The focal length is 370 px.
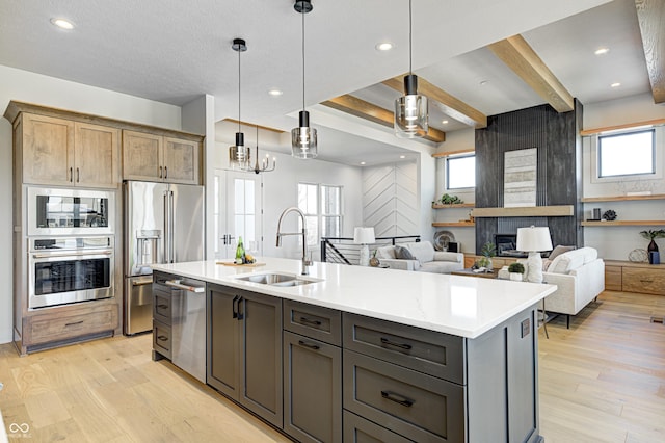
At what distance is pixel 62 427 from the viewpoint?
7.28 ft

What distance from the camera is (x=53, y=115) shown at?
354 centimetres

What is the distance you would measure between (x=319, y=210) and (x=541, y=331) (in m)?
6.34

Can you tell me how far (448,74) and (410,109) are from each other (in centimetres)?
386

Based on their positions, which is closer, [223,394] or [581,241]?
[223,394]

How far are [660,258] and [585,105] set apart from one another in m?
3.08

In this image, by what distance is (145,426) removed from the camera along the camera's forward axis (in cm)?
222

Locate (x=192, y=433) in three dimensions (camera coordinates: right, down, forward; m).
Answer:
(-0.81, 1.22, 2.15)

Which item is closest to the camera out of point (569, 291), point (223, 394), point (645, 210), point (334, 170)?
point (223, 394)

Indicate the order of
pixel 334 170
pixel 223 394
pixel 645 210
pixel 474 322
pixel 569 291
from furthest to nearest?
pixel 334 170
pixel 645 210
pixel 569 291
pixel 223 394
pixel 474 322

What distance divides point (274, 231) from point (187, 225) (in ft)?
14.0

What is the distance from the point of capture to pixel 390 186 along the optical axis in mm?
10266

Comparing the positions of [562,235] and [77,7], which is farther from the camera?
[562,235]

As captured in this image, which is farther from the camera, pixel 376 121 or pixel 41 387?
pixel 376 121

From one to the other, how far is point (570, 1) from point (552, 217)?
539 cm

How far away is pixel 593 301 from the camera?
17.9 feet

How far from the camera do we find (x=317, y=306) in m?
1.83

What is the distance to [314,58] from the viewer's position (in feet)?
11.6

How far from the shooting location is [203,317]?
8.71 ft

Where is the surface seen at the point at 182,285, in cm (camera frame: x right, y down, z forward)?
(-113, 48, 280)

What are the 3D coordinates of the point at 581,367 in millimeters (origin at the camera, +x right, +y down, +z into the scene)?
(2040, 1196, 3047)

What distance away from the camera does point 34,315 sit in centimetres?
343

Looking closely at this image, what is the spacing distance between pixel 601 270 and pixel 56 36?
6.89 metres
